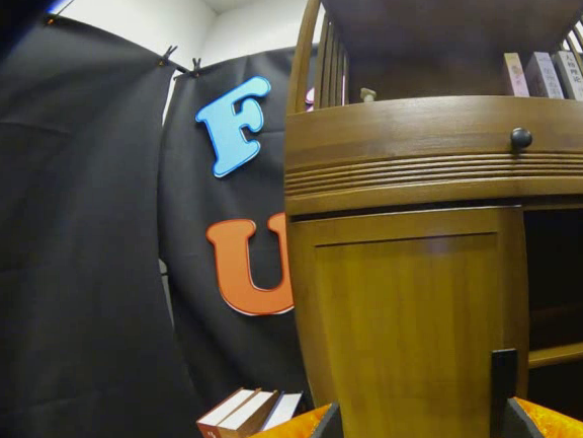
Let me know whether the surface at (393, 409) is farther from the camera than 66 cm.
Options: Yes | No
No

How far is the surface at (532, 89) from where the picture was taken?
Options: 98.9 cm | 53.4 cm
53.4 cm

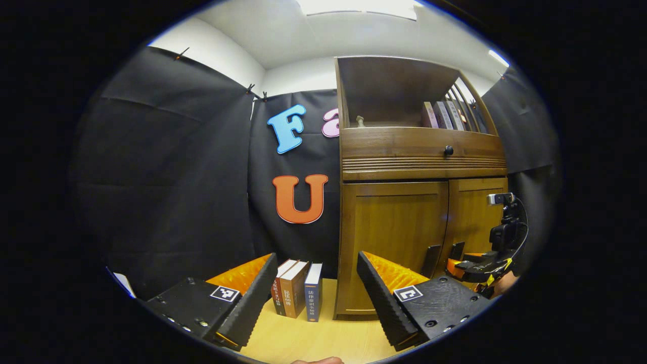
Let me know whether the surface at (407, 151) is farther from the camera than 20 cm.
Options: Yes | No
Yes

How far is the surface at (395, 86) from where the picture was taken?
Options: 391.4 cm | 207.2 cm | 58.1 cm | 109.7 cm
58.1 cm

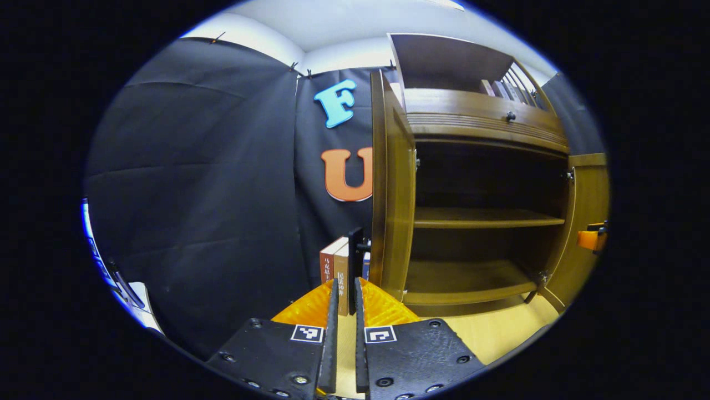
Let me know whether the surface at (368, 80) is farther from the camera than 50 cm.
Options: Yes | No
Yes

How far is the surface at (239, 227) from where the picture was taken?
Options: 261.1 cm | 543.7 cm | 60.2 cm | 125.3 cm
60.2 cm

